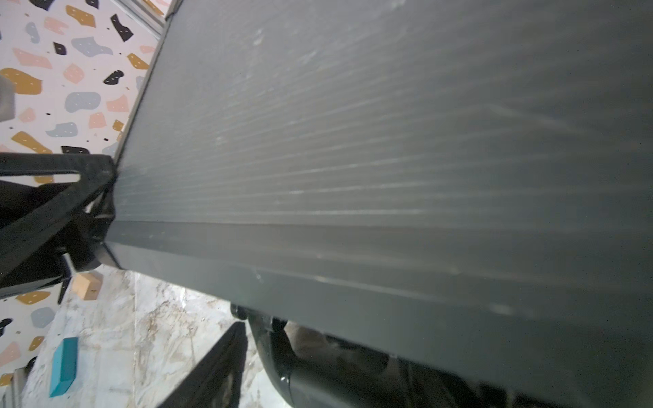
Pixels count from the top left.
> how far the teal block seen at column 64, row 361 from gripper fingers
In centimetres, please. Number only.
44.0
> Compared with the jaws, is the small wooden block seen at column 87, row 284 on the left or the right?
left
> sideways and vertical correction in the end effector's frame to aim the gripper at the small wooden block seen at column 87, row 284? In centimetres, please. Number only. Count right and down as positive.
(-35.5, 16.8)
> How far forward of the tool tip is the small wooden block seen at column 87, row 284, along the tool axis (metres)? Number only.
0.191
